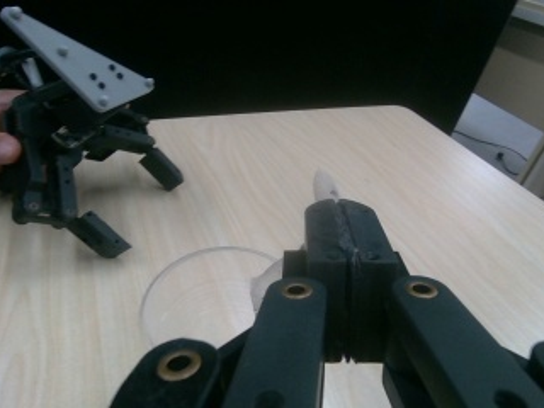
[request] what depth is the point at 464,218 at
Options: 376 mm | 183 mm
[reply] 376 mm
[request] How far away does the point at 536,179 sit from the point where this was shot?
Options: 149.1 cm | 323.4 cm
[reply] 149.1 cm
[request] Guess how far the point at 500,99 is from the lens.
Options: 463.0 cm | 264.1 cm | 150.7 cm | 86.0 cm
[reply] 150.7 cm
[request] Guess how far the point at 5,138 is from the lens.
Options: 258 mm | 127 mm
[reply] 258 mm
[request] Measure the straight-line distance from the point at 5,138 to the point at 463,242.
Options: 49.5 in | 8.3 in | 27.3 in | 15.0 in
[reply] 15.0 in
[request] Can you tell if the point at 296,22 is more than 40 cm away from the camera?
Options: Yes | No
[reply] Yes
